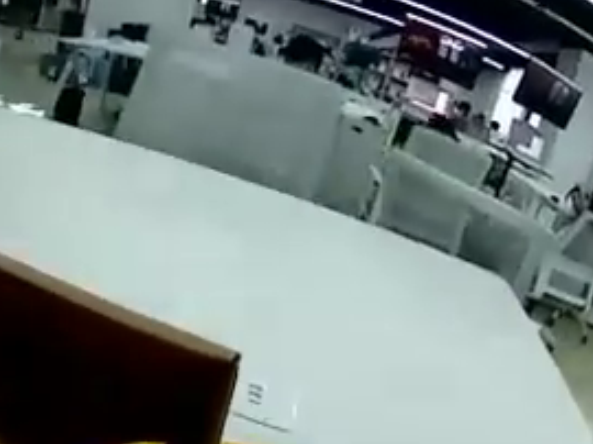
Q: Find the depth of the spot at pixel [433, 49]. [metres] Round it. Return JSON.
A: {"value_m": 3.13}
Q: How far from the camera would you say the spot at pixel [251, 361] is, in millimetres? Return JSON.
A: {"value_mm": 437}
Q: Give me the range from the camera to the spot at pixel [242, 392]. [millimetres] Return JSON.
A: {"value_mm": 392}
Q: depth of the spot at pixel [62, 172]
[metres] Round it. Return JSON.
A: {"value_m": 0.70}
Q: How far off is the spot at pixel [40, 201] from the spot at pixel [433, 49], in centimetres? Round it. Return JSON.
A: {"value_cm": 316}
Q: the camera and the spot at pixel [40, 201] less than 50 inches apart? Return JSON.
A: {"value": true}
